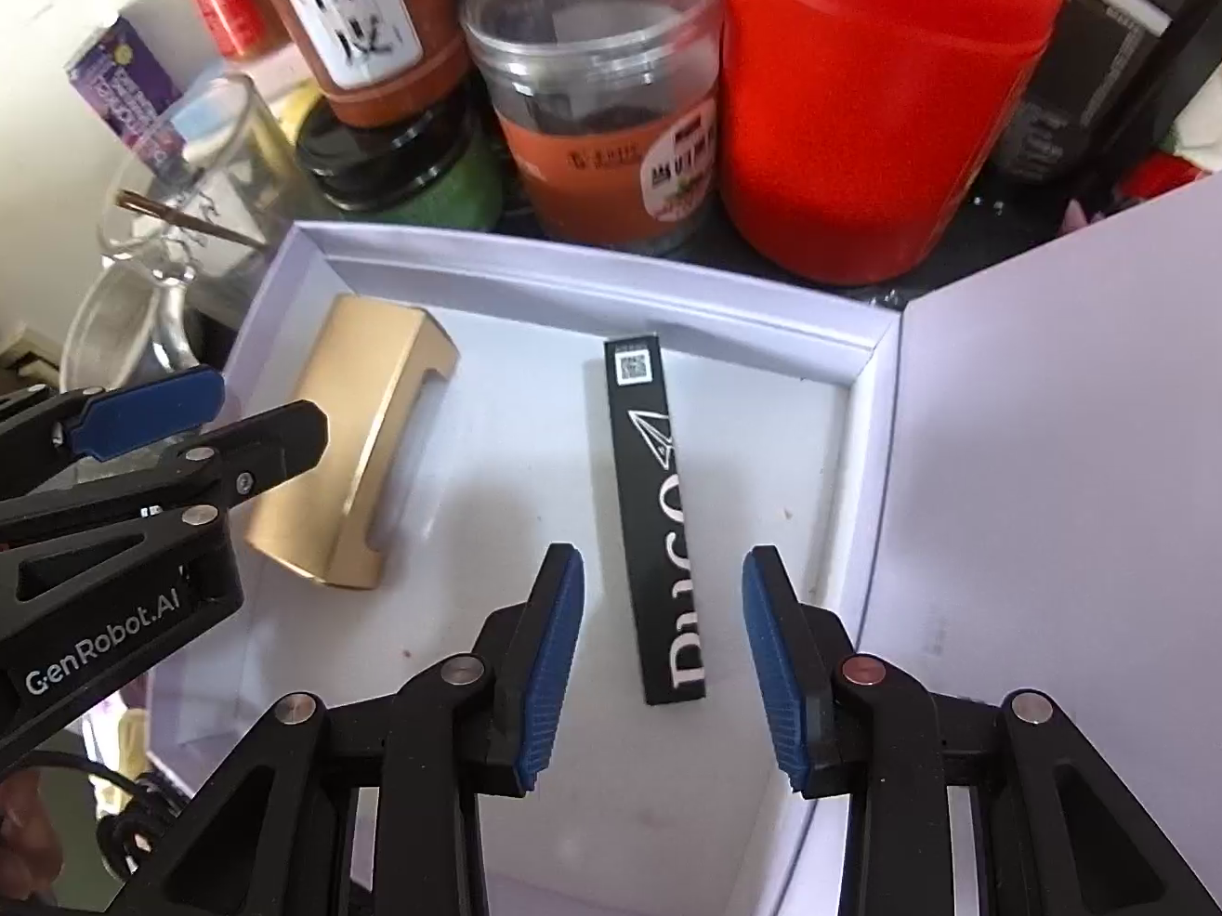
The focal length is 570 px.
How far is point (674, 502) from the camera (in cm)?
17.1
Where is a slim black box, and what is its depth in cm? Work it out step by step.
Position in the image: (651, 506)
Edges: (622, 524), (684, 516)
Apparent size = sqrt((684 - 622)**2 + (524 - 516)**2) = 63 px
Real size ~ 1.9 cm
Depth = focal length * real size / apparent size = 570 * 1.9 / 63 = 17.2 cm
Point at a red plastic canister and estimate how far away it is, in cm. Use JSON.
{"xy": [894, 4], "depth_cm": 10.2}
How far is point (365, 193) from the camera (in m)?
0.182
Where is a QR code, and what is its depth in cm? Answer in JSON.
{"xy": [636, 368], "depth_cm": 18.5}
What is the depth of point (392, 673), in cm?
18.0
